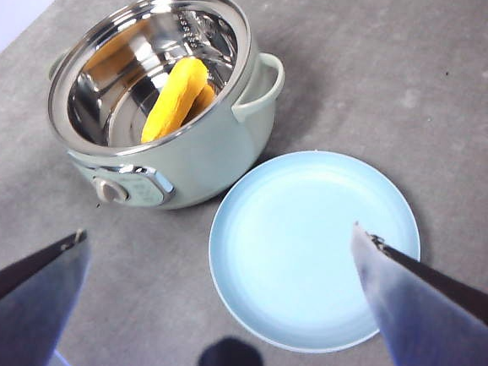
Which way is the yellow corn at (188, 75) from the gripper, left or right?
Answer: left
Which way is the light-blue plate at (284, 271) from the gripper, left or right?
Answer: right
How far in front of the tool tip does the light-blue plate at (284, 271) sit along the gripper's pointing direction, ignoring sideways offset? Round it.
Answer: 20 cm
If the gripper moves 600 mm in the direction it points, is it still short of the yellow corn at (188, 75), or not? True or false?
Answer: false
